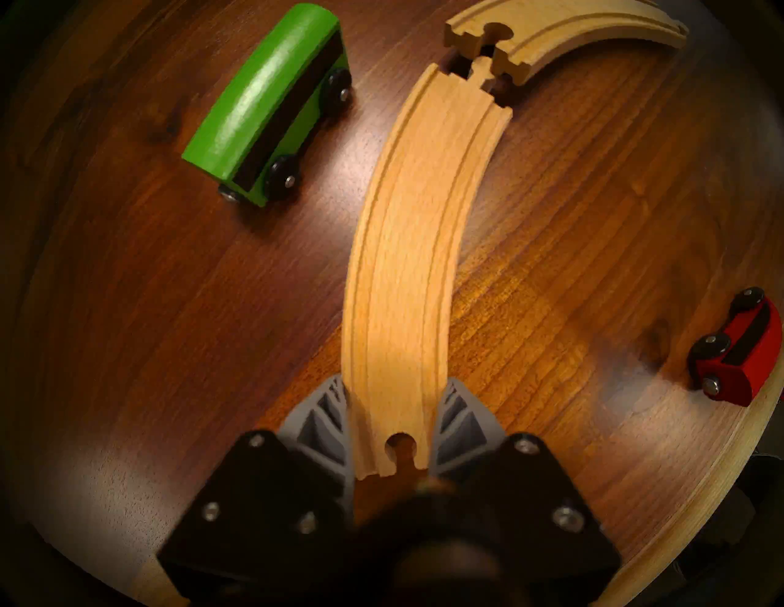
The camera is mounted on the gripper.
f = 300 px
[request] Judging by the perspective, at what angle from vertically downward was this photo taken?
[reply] roughly 1 deg
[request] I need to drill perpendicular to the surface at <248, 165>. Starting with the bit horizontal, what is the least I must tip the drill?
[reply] roughly 1 deg
